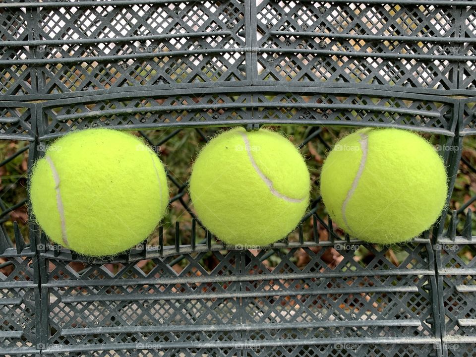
(1) If I'm looking through this camera, how far away is the yellow tennis ball seen at (99, 191)? I need it in inches.
Solution: The estimated depth of the yellow tennis ball seen at (99, 191) from the camera is 8 inches.
(2) Find the distance between the vertical metal spike seen at (18, 238) and the camera. I need it in inches.
Solution: The camera's distance to the vertical metal spike seen at (18, 238) comes out to 9 inches.
(3) 1 inch of clearance, enough for the yellow tennis ball seen at (99, 191)? (yes/no)
Solution: No.
